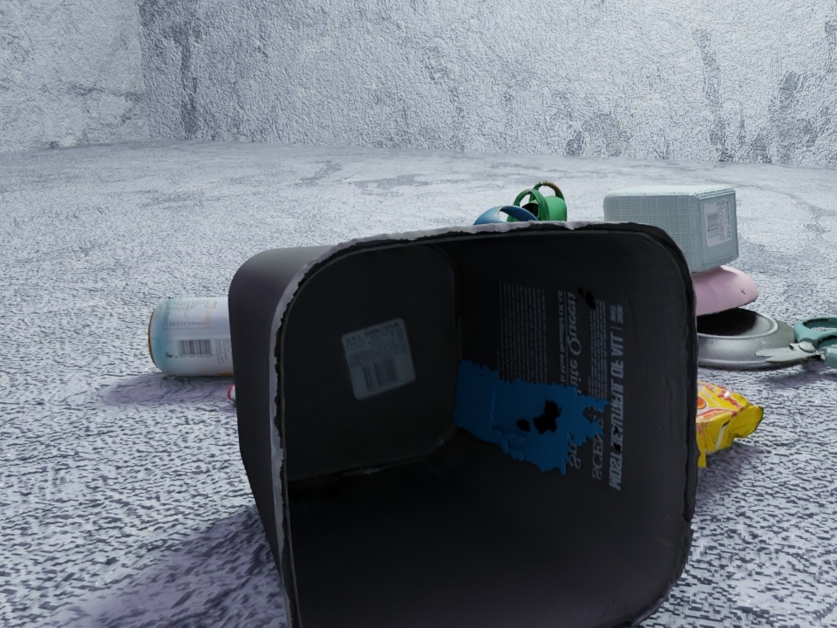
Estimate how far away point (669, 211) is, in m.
0.78
